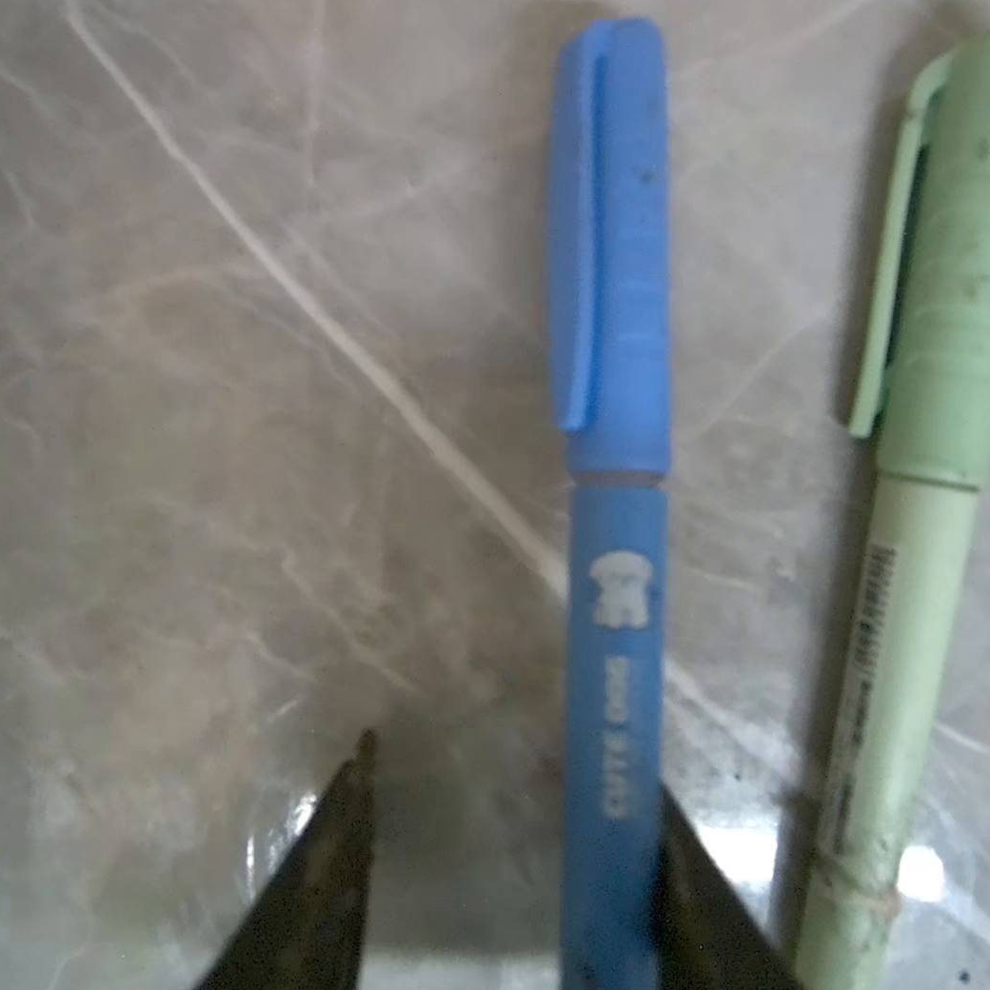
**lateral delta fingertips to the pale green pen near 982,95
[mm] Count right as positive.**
68

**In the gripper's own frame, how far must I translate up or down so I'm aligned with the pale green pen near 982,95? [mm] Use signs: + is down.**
-88

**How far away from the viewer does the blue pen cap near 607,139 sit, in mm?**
81

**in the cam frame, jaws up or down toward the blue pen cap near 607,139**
up

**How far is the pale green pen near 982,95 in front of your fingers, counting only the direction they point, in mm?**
36

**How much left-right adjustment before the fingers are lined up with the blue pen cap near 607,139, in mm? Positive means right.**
15

